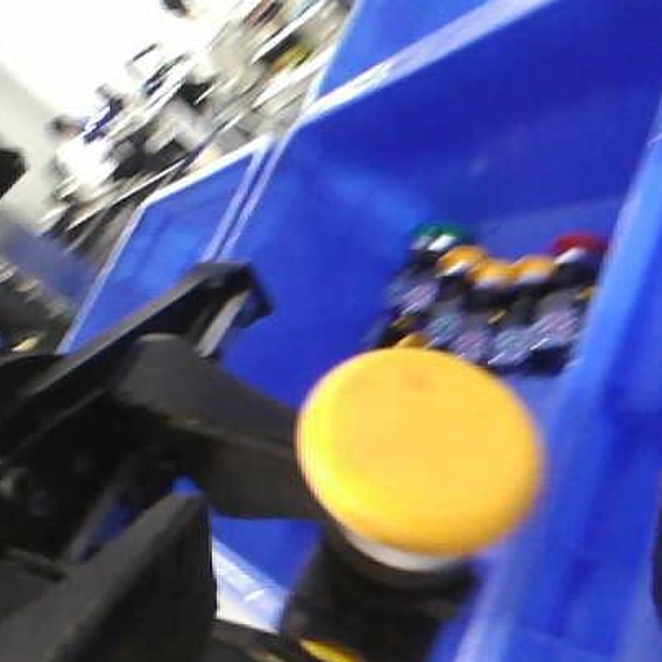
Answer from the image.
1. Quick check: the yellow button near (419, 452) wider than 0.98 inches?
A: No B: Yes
B
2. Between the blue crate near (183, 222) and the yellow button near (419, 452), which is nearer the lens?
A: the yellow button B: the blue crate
A
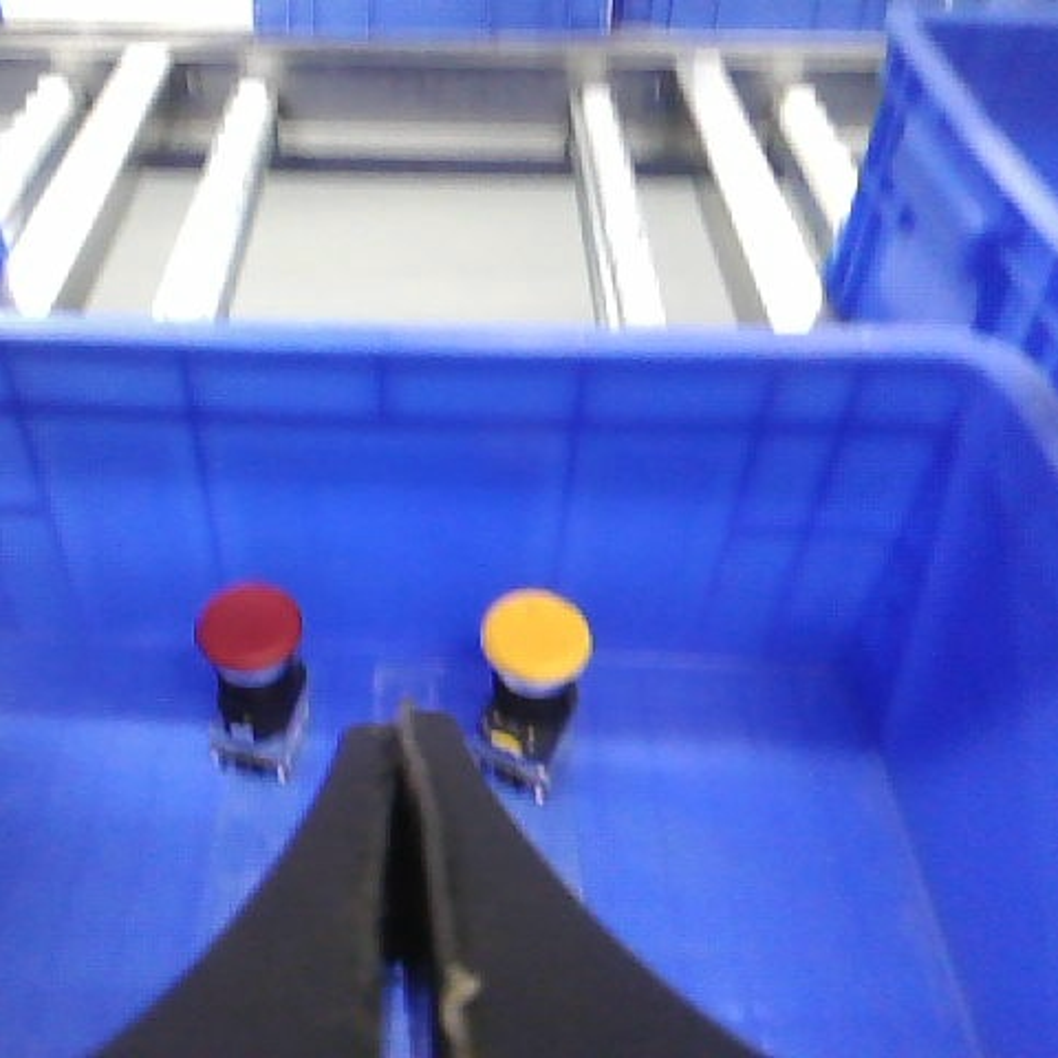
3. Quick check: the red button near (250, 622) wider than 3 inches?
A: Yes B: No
B
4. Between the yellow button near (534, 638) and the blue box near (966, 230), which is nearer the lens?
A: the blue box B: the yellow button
B
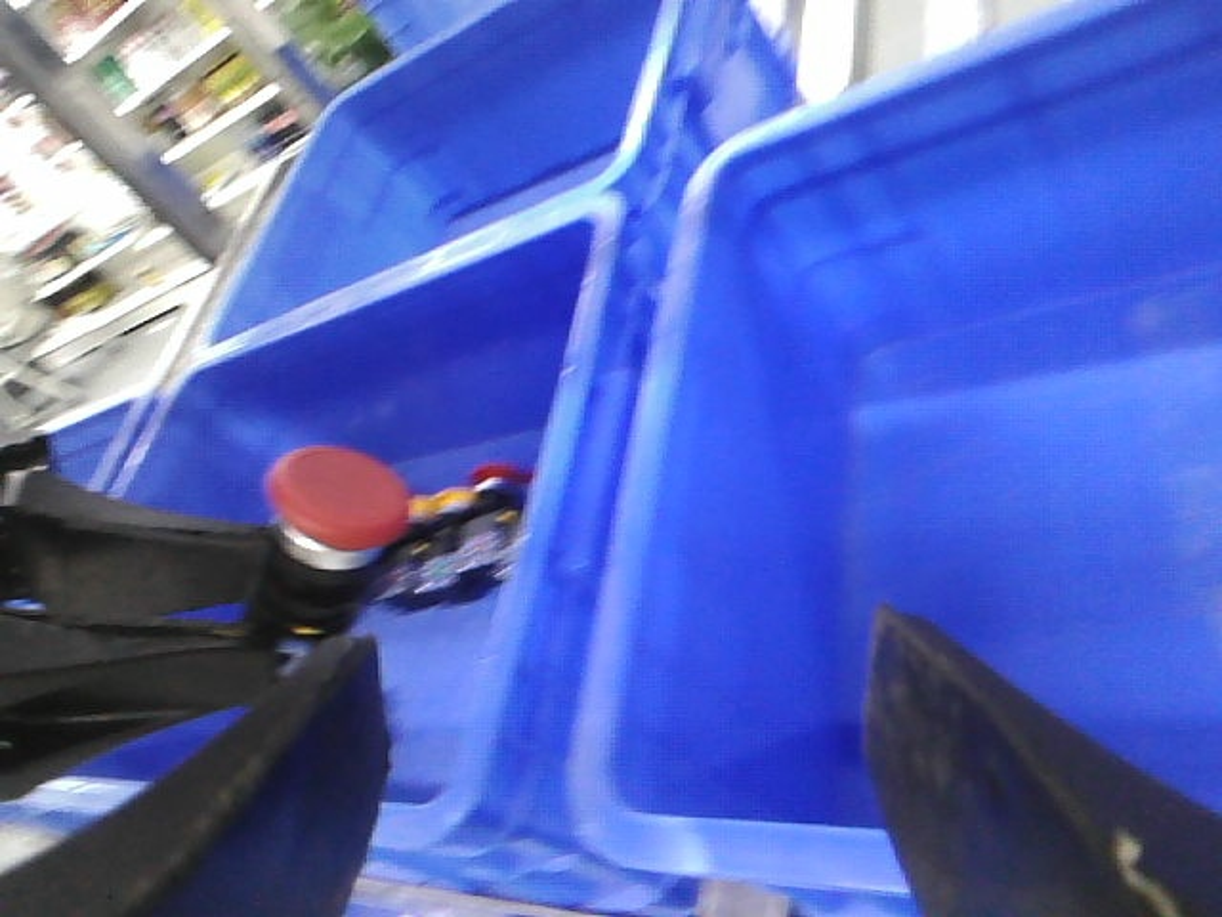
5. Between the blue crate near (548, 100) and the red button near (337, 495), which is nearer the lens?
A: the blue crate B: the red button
B
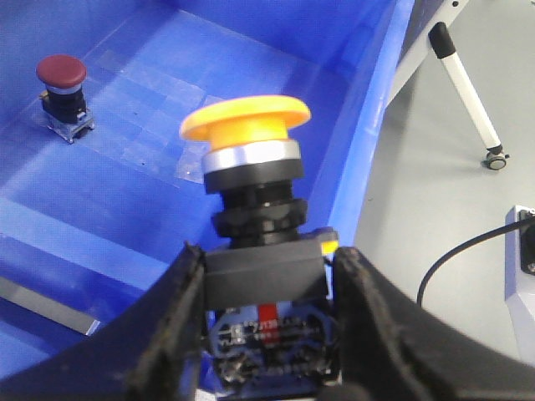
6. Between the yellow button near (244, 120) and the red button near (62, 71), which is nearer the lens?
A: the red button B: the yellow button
B
